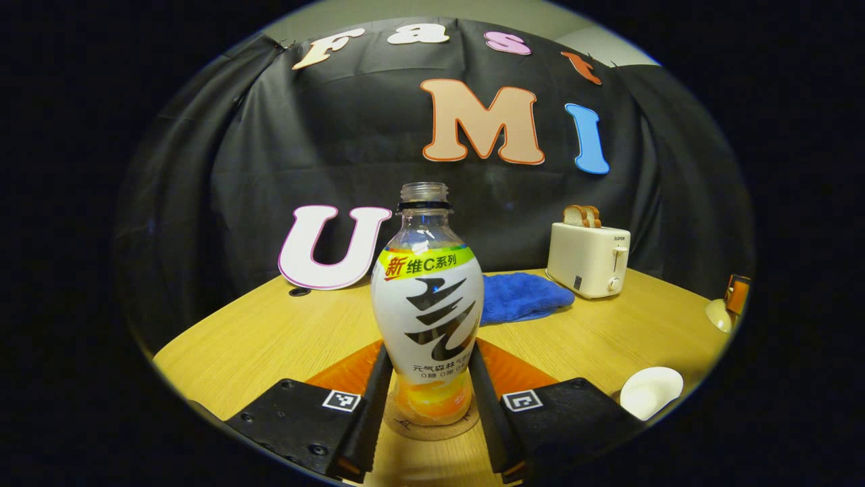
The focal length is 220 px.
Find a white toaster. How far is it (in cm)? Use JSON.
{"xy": [586, 264], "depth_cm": 35.4}
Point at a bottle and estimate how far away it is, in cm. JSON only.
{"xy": [428, 278], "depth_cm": 8.8}
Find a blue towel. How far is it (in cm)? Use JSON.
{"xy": [524, 296], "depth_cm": 34.9}
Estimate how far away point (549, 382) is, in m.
0.073
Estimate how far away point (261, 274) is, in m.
0.570
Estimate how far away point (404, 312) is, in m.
0.089
